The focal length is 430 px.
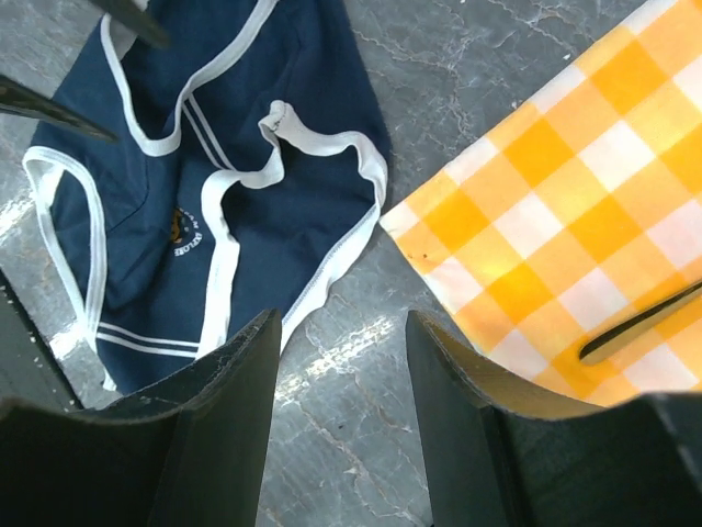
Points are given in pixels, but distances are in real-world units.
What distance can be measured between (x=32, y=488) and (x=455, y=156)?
0.740ft

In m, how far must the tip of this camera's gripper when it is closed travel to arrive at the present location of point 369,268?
0.10

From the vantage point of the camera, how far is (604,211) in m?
0.21

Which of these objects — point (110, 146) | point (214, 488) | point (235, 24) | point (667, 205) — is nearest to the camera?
point (214, 488)

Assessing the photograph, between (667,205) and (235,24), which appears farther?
(235,24)

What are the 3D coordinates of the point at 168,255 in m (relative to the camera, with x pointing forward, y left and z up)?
(0.270, 0.114, 0.006)

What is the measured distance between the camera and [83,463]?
0.04 meters

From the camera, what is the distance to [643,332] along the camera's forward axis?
21.6 centimetres

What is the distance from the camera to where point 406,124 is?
235 millimetres

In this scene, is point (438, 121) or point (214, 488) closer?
point (214, 488)

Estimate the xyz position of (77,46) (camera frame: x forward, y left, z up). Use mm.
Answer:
(275, 176, 141)

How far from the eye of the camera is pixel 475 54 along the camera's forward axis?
0.22 metres

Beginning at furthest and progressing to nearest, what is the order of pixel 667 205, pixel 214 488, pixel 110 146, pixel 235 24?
1. pixel 110 146
2. pixel 235 24
3. pixel 667 205
4. pixel 214 488

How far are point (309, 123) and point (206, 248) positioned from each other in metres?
0.10

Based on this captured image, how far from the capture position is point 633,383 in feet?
0.72

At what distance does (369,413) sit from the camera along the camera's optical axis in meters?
0.26

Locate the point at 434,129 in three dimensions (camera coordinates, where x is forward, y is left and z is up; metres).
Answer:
(0.232, -0.047, 0.073)

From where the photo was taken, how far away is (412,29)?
229 millimetres

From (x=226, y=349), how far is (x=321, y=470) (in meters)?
0.19

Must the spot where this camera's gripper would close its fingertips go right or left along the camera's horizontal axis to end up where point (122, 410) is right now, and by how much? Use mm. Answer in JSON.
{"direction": "left", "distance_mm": 35}

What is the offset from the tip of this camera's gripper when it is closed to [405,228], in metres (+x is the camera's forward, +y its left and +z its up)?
(0.082, -0.032, 0.040)

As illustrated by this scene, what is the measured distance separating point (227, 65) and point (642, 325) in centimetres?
26.5

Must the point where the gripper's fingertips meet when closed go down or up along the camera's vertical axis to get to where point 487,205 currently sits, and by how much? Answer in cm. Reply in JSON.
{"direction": "up", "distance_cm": 5.1}

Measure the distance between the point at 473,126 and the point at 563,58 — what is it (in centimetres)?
5.4

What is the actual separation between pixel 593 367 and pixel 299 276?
166 mm

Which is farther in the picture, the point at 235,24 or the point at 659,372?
the point at 235,24

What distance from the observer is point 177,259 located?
0.27 meters
